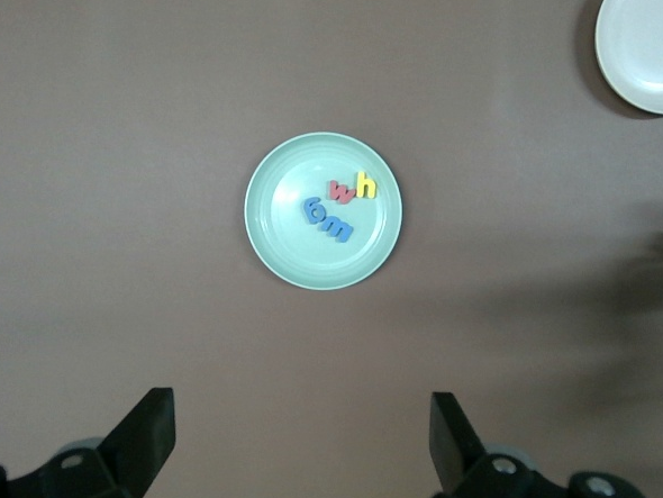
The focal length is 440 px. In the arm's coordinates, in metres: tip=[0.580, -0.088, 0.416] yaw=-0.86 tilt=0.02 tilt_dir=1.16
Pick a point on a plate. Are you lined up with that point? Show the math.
Plate: at (323, 237)
Going straight down, the gripper lands at: (326, 274)
Error right in the picture: about -0.004 m
Error up in the picture: about 0.048 m
Picture right, in the arm's axes = (cos(yaw), sin(yaw)) = (cos(-0.86), sin(-0.86)) = (0.652, -0.758)
Picture up, in the arm's axes = (-sin(yaw), cos(yaw)) = (0.758, 0.652)
Move = error right * picture right + error up * picture up = -0.004 * (0.652, -0.758) + 0.048 * (0.758, 0.652) = (0.034, 0.034) m
Goal = tip + move = (0.580, -0.088) + (0.034, 0.034) = (0.614, -0.054) m
Length of the move = sqrt(0.034^2 + 0.034^2) = 0.048 m
Lined up (within 0.02 m)? 0.048 >= 0.02, so no
